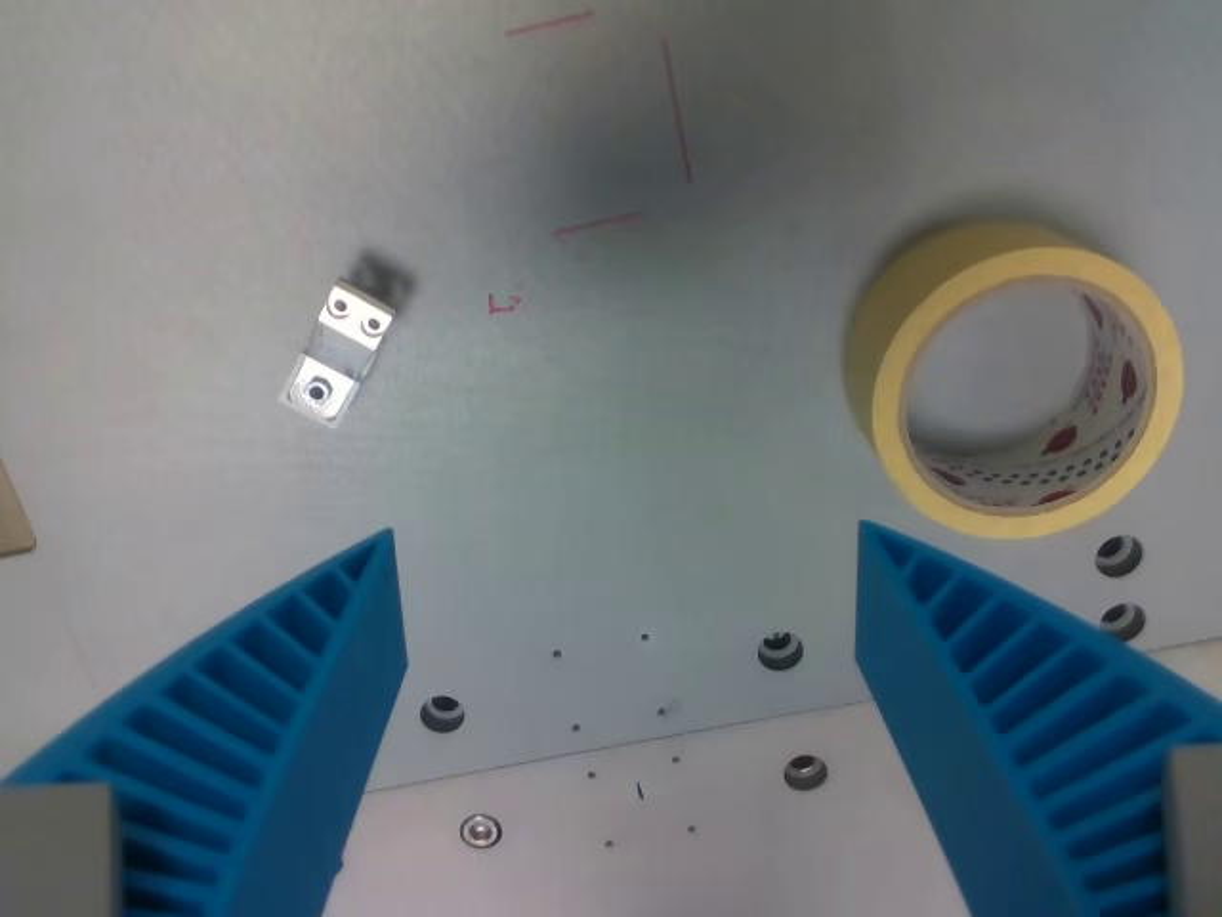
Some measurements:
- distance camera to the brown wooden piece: 17 in.
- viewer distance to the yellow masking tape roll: 15 in.
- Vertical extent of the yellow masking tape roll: 2 in.
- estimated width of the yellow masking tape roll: 4 in.
